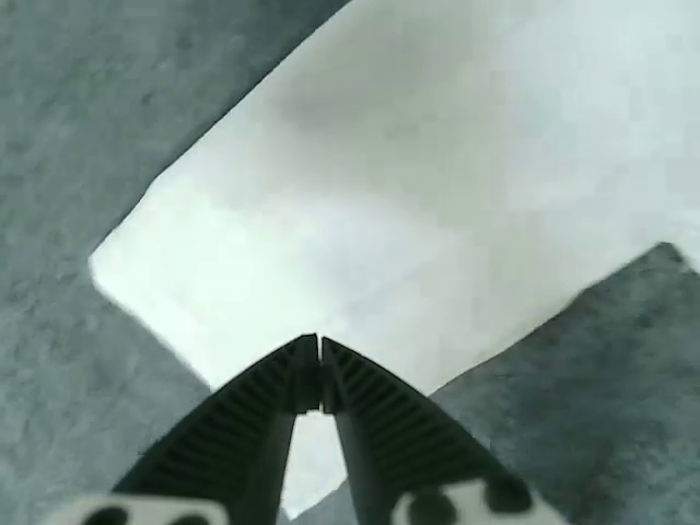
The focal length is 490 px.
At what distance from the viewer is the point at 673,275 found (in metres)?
0.199

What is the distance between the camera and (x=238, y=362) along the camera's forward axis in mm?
226

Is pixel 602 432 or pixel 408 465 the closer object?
pixel 408 465

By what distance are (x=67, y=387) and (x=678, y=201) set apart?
279 mm

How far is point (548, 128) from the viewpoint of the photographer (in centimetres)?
19.2

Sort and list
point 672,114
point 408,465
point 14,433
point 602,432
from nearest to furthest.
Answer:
point 408,465 < point 672,114 < point 602,432 < point 14,433

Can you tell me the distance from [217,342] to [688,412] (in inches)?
8.16

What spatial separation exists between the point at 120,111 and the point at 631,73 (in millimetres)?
203

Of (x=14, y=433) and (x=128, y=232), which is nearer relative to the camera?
(x=128, y=232)

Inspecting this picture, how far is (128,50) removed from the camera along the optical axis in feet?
0.666

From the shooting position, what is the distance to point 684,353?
0.674 feet

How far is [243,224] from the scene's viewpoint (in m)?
0.212

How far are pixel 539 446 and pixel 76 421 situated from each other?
21.8cm

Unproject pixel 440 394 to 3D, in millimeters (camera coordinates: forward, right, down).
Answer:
(220, 41, 59)

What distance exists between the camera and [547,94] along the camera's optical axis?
0.190 meters

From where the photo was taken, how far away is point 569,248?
201 mm

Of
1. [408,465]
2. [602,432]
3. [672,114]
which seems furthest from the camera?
[602,432]

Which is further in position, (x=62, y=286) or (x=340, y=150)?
(x=62, y=286)

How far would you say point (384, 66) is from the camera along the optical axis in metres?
0.193

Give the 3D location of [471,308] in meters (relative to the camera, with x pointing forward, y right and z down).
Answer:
(0.210, 0.053, 0.020)

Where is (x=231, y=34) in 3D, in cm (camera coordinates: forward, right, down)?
(19.7, -4.6, -9.1)

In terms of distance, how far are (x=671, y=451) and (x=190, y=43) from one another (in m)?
0.266

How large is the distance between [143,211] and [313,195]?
0.246ft
